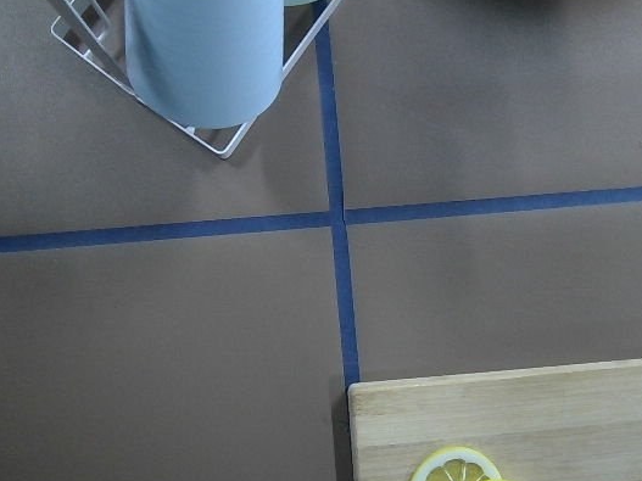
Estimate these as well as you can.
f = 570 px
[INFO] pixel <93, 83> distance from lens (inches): 14.4
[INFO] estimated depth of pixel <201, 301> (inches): 14.0
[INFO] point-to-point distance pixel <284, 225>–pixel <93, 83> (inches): 6.0
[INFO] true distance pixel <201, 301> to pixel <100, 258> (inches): 2.7
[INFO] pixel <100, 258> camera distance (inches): 14.0
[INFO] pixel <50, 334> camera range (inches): 13.8
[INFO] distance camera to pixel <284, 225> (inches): 14.3
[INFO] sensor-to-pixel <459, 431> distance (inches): 13.4
